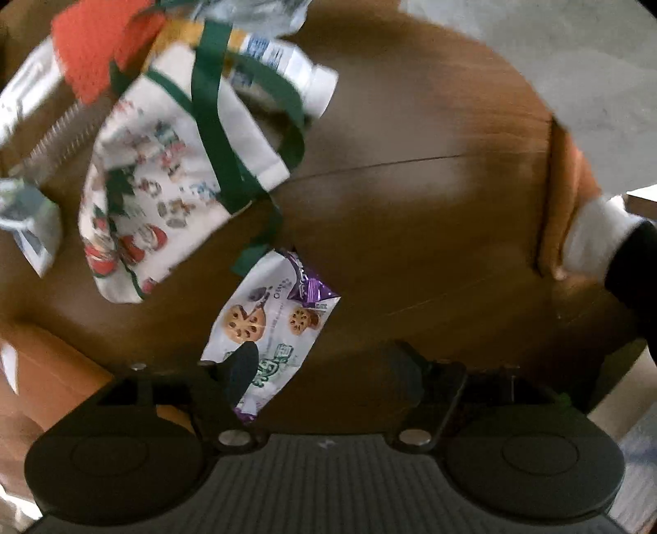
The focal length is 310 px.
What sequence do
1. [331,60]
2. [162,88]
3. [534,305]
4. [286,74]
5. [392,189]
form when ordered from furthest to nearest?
[534,305]
[392,189]
[331,60]
[286,74]
[162,88]

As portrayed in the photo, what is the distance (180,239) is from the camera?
0.760 ft

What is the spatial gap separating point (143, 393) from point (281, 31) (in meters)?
0.256

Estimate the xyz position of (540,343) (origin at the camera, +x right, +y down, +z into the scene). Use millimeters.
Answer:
(351, 113, 405)

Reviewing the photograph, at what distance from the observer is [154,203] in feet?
0.669

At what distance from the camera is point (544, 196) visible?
31.8 cm

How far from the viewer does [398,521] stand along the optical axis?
0.037 metres

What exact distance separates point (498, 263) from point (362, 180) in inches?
7.81

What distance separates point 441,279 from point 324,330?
0.447 ft

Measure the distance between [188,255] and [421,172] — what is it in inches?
8.87

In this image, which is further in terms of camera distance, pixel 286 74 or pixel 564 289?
pixel 564 289

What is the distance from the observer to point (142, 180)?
18.6cm

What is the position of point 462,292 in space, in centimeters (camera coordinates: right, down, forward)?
(15.6, 2.1, 32.8)

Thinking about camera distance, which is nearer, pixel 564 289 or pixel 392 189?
pixel 392 189

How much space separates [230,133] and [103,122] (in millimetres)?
117

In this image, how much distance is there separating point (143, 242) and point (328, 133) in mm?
182

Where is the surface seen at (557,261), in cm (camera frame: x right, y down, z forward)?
(31.3, -1.7, 32.9)

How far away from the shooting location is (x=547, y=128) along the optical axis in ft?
0.949

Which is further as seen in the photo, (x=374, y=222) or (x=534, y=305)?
(x=534, y=305)

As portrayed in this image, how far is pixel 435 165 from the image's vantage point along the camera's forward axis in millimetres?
272

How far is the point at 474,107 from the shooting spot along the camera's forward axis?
257 millimetres

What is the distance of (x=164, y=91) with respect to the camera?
134 mm

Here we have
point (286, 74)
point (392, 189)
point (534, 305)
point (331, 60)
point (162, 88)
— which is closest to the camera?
point (162, 88)
